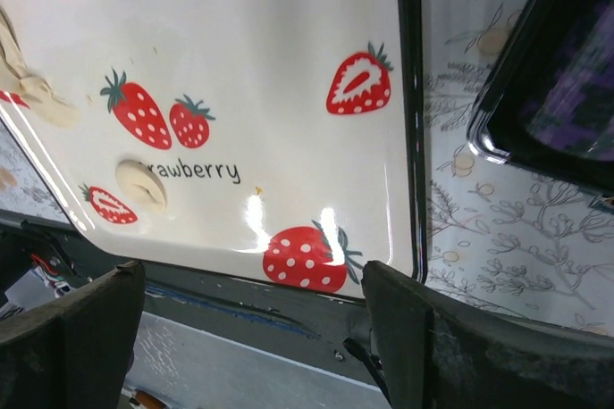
the dough at (x=139, y=185) offset from gripper (L/R):
Left: 10.0 centimetres.
axial distance tip to the dough at (x=139, y=185):
15.7 centimetres.
TCP approach distance the strawberry tray at (x=214, y=120):
13.1 centimetres.
the strawberry tray at (x=214, y=120) L-R distance from jaws:
Left: 2.7 centimetres.
